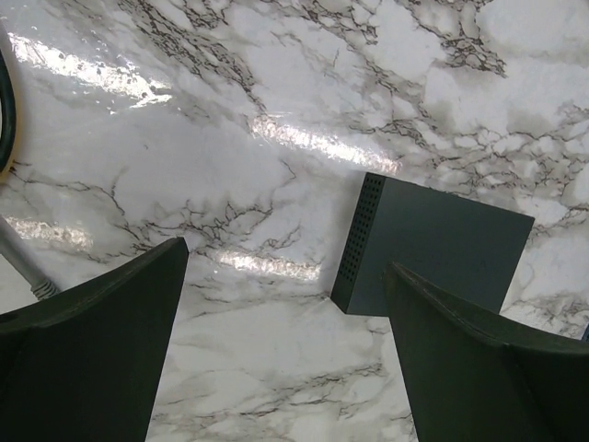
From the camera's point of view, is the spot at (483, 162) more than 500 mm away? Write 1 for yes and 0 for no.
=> 0
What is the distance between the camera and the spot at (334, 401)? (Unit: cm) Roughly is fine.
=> 30 cm
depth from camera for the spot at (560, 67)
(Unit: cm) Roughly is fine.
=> 30 cm
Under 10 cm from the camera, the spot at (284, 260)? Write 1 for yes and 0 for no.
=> 0
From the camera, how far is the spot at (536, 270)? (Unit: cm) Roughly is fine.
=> 36 cm
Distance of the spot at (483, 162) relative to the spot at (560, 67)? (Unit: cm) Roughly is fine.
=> 11 cm
